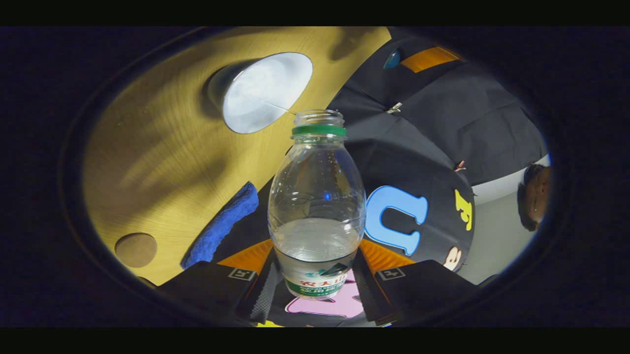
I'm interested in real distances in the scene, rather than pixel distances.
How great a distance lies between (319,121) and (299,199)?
5.6cm

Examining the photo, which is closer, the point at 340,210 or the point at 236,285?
the point at 236,285

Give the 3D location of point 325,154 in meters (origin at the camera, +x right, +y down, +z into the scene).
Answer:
(0.008, -0.025, 0.092)

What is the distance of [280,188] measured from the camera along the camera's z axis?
0.317ft

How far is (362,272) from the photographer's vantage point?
9.5 cm

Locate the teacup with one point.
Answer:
(263,93)

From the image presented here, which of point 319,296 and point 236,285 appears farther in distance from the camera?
point 319,296

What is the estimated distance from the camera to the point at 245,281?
6.8 cm

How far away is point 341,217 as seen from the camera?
9.3 cm

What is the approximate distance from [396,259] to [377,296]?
0.040m

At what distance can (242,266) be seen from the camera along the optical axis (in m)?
0.091

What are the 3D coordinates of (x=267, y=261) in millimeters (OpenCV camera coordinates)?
(-31, 55, 101)

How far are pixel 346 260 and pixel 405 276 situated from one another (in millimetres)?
45

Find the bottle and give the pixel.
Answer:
(317,196)

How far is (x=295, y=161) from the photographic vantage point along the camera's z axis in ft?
0.312

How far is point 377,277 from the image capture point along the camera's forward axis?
0.075m

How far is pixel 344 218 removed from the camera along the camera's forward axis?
0.307 ft
